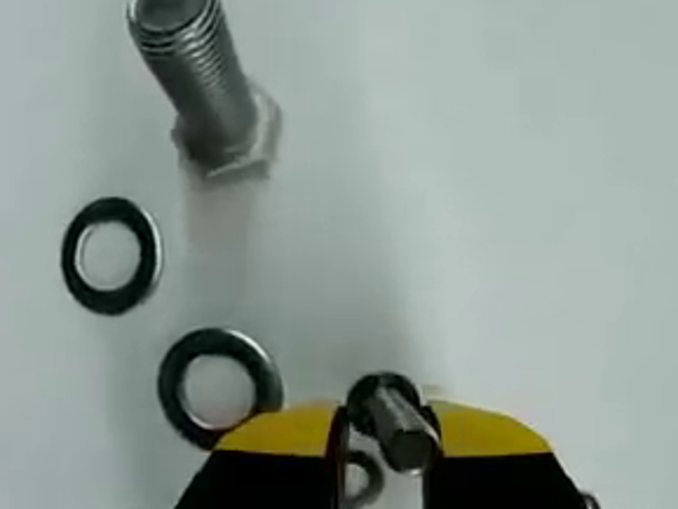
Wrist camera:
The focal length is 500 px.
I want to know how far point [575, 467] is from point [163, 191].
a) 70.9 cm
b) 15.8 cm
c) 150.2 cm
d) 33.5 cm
b
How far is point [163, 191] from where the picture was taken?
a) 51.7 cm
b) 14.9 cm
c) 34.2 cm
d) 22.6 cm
b
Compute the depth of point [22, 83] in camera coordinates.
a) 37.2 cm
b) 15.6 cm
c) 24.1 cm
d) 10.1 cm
b
